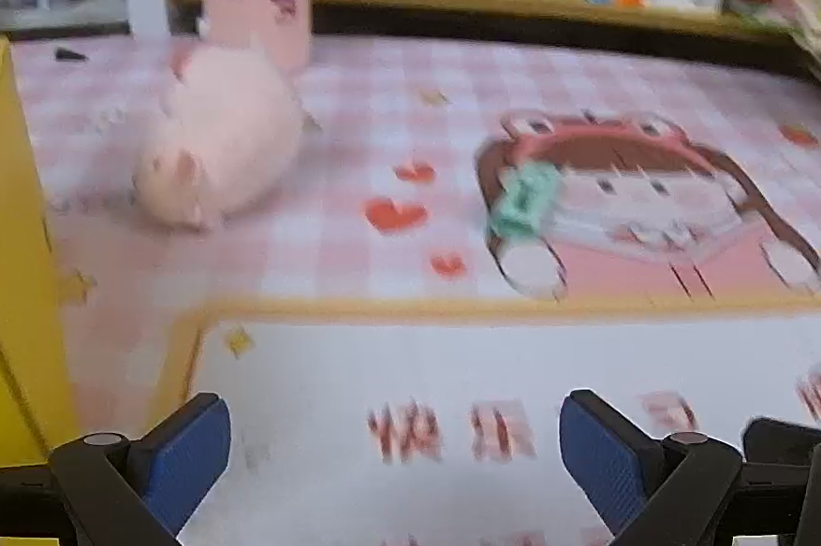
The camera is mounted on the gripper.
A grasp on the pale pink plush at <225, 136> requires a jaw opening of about 76mm.
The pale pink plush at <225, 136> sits 347mm from the camera.
